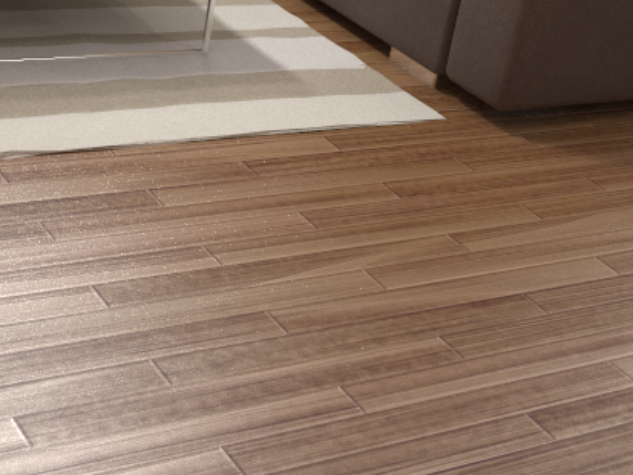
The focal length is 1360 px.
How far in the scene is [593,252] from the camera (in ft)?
10.1

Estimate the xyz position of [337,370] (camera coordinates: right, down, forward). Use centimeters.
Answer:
(4, 24, 245)

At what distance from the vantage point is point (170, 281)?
262 cm

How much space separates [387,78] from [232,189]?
95 centimetres

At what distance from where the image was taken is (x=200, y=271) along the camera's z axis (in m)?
2.68

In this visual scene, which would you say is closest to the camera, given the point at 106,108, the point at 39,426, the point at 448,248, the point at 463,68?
the point at 39,426

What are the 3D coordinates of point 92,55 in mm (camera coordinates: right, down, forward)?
(-592, -480, 3554)

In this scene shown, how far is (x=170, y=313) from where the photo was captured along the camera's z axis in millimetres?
2519

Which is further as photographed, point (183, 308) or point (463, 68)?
point (463, 68)

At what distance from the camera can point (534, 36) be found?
3.52 m

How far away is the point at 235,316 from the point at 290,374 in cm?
20

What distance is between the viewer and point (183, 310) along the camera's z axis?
8.32 feet

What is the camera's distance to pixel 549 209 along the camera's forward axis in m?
3.24

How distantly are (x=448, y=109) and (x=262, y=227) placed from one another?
3.28 feet

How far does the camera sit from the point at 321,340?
2.53 meters

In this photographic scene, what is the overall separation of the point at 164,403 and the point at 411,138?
55.6 inches

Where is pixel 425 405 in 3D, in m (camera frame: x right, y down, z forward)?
(0.19, 0.29, 2.40)

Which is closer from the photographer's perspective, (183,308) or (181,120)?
(183,308)

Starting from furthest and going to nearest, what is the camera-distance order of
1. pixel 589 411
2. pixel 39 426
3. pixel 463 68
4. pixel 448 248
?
1. pixel 463 68
2. pixel 448 248
3. pixel 589 411
4. pixel 39 426

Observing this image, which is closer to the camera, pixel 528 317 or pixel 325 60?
pixel 528 317

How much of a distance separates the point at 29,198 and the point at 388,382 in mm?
882

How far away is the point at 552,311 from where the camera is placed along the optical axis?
9.16 ft

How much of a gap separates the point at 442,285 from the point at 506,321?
159mm
